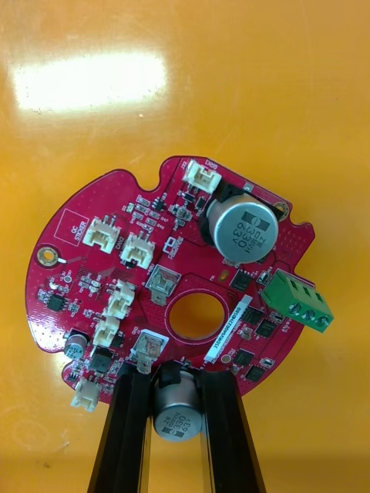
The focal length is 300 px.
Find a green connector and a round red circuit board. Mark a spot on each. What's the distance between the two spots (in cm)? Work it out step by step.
Green connector: at (277, 296), depth ≈ 9.6 cm
Round red circuit board: at (85, 281), depth ≈ 10.0 cm
Offset across the image ≈ 6.2 cm
Depth offset = 10.0 − 9.6 = 0.4 cm
Distance = √(offset across the image² + depth offset²) = √(6.2² + 0.4²) = 6.2 cm
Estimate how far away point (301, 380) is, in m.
0.134
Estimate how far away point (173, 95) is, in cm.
10.5
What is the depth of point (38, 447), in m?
0.150
